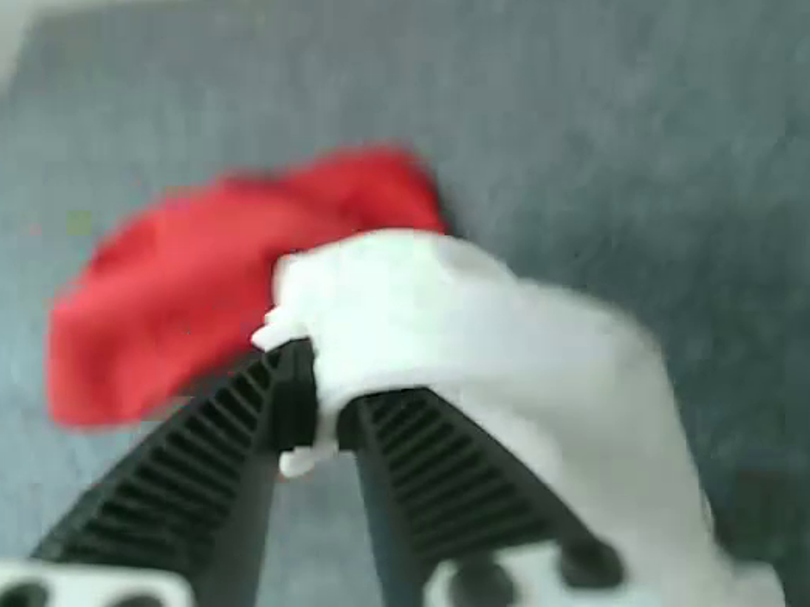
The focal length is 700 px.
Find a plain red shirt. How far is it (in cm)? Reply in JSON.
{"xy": [202, 273], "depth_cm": 28.9}
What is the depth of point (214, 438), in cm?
10.3
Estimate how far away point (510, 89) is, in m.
0.377
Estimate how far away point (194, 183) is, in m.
0.421
